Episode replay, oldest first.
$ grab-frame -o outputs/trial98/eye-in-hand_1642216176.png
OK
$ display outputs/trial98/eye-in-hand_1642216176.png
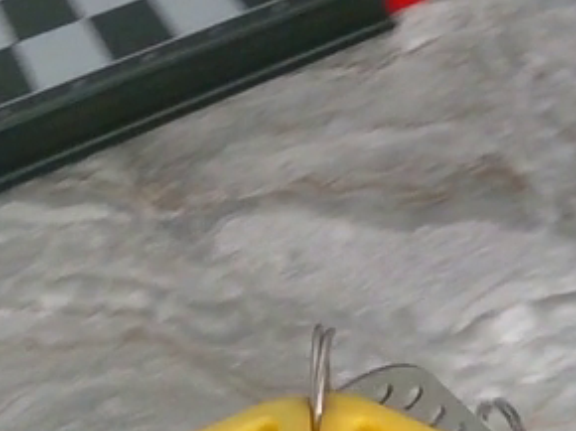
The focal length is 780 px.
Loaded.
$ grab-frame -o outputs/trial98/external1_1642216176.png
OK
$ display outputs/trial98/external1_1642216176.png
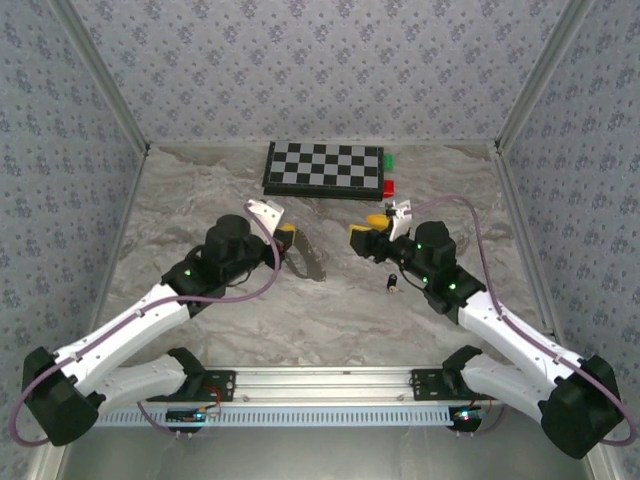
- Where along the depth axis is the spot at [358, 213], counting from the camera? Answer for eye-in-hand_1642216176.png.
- It's about 0.401 m away.
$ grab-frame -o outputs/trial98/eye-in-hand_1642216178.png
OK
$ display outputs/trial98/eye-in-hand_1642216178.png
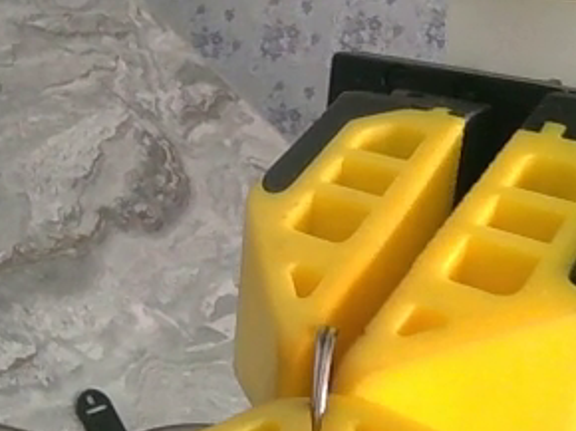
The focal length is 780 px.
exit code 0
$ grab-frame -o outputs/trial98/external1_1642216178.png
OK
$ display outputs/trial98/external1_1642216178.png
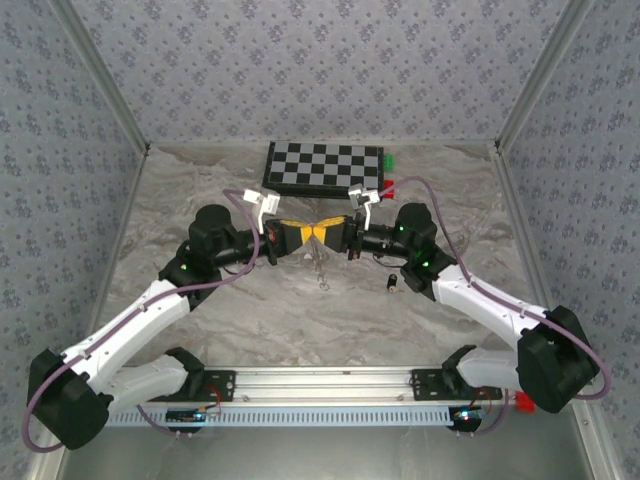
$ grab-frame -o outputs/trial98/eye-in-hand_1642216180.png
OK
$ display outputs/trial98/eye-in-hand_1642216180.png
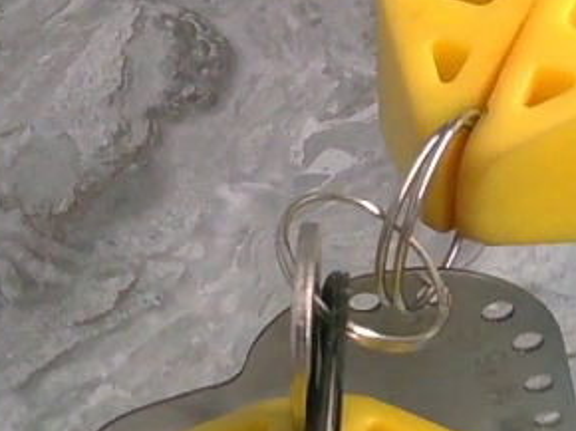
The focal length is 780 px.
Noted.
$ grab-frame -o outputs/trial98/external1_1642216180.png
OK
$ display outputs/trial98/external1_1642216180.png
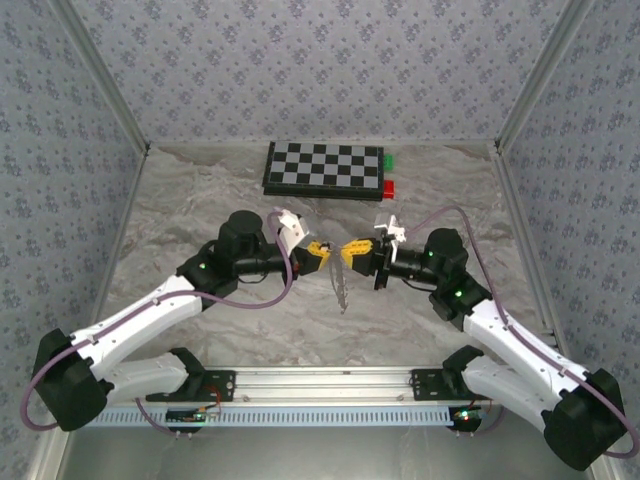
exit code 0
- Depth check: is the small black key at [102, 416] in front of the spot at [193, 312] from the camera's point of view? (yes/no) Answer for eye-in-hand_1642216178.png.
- Yes.
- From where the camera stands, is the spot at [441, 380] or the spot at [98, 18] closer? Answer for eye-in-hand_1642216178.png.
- It looks like the spot at [441, 380] is nearer.
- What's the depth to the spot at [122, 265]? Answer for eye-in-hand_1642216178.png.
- Somewhere near 0.508 m.
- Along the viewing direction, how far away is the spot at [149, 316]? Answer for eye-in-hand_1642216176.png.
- It's about 0.371 m away.
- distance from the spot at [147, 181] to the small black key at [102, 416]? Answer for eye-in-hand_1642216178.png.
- My estimate is 0.197 m.
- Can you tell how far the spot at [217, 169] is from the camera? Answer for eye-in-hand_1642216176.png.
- The spot at [217, 169] sits about 0.418 m away.
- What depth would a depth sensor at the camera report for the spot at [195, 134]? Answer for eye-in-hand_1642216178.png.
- It's about 0.648 m away.
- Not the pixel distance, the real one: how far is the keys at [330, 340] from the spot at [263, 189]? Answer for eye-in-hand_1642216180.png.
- It's about 0.395 m.
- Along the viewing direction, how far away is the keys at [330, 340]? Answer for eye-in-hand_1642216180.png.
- Roughly 0.065 m from the viewpoint.
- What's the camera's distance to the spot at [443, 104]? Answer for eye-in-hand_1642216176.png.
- That's 0.442 m.
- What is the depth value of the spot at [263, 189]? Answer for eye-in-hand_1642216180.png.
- Roughly 0.458 m from the viewpoint.
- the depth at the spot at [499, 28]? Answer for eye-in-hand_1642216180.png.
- Roughly 0.093 m from the viewpoint.
